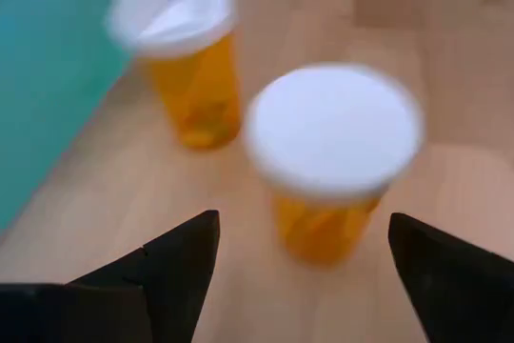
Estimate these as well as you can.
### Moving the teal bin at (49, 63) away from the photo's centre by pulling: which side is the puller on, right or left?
left

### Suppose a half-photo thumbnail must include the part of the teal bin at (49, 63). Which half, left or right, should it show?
left

